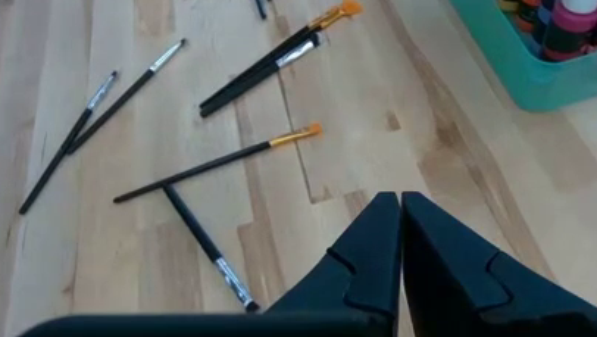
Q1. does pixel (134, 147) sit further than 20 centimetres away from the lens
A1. yes

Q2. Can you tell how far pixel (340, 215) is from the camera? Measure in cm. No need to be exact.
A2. 35 centimetres

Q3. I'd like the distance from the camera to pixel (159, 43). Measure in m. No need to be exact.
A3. 0.49 metres

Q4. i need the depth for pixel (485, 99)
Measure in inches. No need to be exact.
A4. 15 inches

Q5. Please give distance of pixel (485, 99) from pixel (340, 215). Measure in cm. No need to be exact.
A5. 16 centimetres

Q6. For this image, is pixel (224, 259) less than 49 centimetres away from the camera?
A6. yes

